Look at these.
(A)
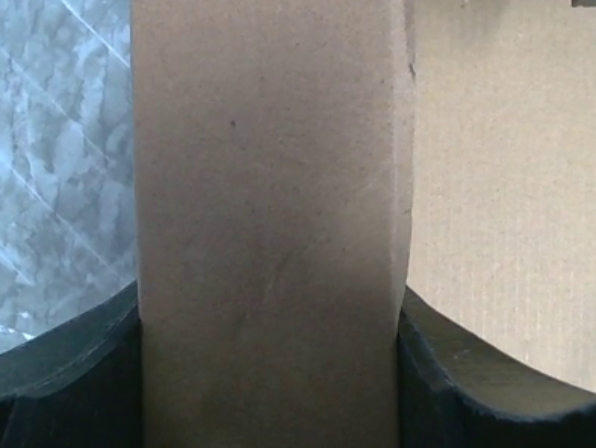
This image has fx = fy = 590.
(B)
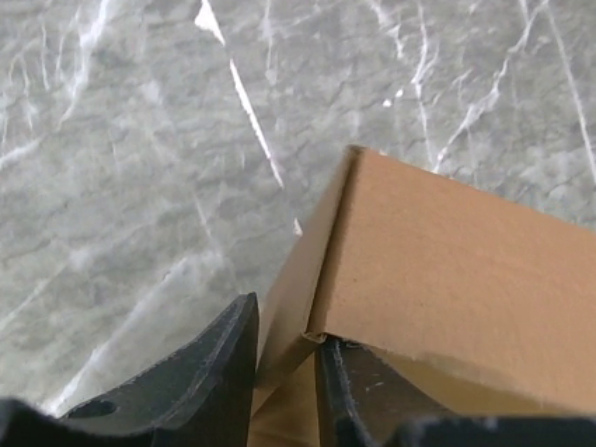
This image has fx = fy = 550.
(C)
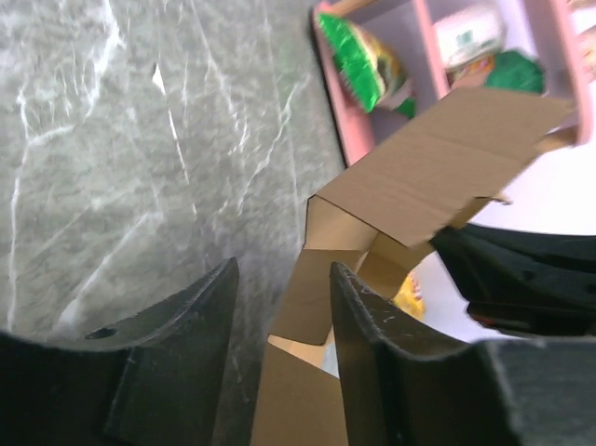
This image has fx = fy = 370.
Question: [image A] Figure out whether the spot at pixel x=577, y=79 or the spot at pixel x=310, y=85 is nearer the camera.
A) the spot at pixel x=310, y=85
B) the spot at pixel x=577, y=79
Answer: A

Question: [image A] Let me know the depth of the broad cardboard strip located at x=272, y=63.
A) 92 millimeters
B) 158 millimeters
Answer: A

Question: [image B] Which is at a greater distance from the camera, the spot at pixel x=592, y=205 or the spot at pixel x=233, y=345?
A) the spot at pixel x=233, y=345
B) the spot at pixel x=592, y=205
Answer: B

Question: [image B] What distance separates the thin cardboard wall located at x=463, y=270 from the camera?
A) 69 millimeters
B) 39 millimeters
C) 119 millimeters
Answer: C

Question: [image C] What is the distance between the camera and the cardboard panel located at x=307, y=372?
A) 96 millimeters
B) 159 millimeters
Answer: B

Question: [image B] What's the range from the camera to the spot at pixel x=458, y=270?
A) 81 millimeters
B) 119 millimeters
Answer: B

